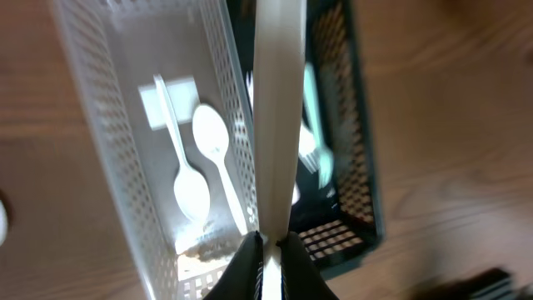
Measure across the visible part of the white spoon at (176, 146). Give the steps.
True size: about 17.5 cm
Opposite edges: (154, 78), (202, 223)
Size in pixels = sqrt((202 - 154)^2 + (223 - 78)^2) = 153 px
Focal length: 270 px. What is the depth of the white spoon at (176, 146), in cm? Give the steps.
Depth = focal length * true size / size in pixels = 270 * 17.5 / 153 = 30.9 cm
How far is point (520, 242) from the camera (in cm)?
50.5
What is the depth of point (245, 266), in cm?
6.7
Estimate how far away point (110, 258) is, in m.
0.31
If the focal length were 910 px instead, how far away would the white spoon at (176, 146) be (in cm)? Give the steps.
Depth = focal length * true size / size in pixels = 910 * 17.5 / 153 = 104.1 cm
